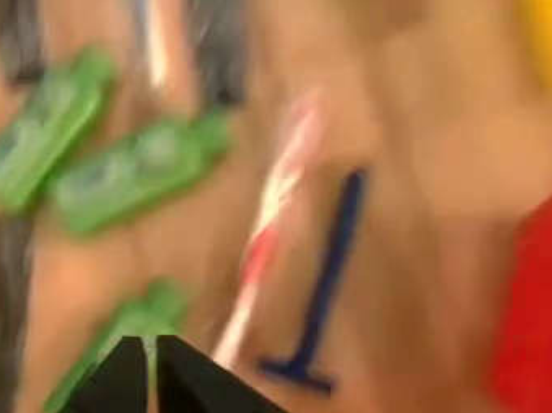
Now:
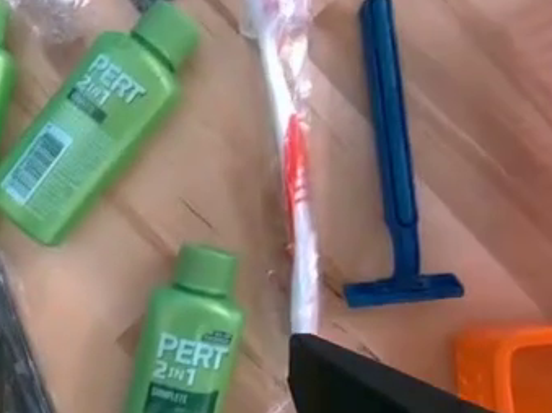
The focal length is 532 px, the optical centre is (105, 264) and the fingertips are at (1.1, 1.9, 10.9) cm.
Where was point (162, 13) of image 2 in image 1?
[213, 120]
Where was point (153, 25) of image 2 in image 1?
[204, 127]
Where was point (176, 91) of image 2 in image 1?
[199, 174]
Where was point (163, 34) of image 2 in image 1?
[205, 138]
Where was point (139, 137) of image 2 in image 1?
[159, 193]
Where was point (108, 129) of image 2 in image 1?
[143, 178]
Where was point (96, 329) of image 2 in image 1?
[79, 308]
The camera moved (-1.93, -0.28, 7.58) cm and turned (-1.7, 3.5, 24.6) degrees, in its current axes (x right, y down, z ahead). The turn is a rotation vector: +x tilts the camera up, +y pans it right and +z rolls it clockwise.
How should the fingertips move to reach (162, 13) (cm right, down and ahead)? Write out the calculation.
In image 1: (213, 120)
Lens distortion: small
With the camera's turn undone = (213, 120) rotated by (1.7, -3.5, -24.6) degrees = (108, 79)
Disparity in y = 79 - 13 = 66 px
Pixels from centre = 79 - 264 = -185 px
Depth = (focal length * move down - pixels from centre * move ahead) / disparity = (532 * (-0.28) - (-185) * 7.58) / 66 = (-148.96 - (-1402.3)) / 66 = 1253.34 / 66 = 19.0 cm
Right of the camera = (x - centre x) * depth / focal length = (162 - 105) * 19.0 / 532 = 2.0 cm
Down from the camera = (y - centre y) * depth / focal length = (13 - 264) * 19.0 / 532 = -9.0 cm
From the fingertips = (right, down, depth) - fingertips = (2.0, -9.0, 19.0) - (1.1, 1.9, 10.9) = (0.9, -10.9, 8.1) cm
Would the fingertips close on that exact spot? no
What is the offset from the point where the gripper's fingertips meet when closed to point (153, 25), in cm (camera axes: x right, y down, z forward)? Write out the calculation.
In image 1: (204, 127)
Lens distortion: small
With the camera's turn undone = (204, 127) rotated by (1.7, -3.5, -24.6) degrees = (103, 89)
Disparity in y = 89 - 25 = 64 px
Pixels from centre = 89 - 264 = -175 px
Depth = (focal length * move down - pixels from centre * move ahead) / disparity = (532 * (-0.28) - (-175) * 7.58) / 64 = (-148.96 - (-1326.5)) / 64 = 1177.54 / 64 = 18.4 cm
Right of the camera = (x - centre x) * depth / focal length = (153 - 105) * 18.4 / 532 = 1.7 cm
Down from the camera = (y - centre y) * depth / focal length = (25 - 264) * 18.4 / 532 = -8.3 cm
From the fingertips = (right, down, depth) - fingertips = (1.7, -8.3, 18.4) - (1.1, 1.9, 10.9) = (0.6, -10.2, 7.5) cm
Would the fingertips close on that exact spot? no
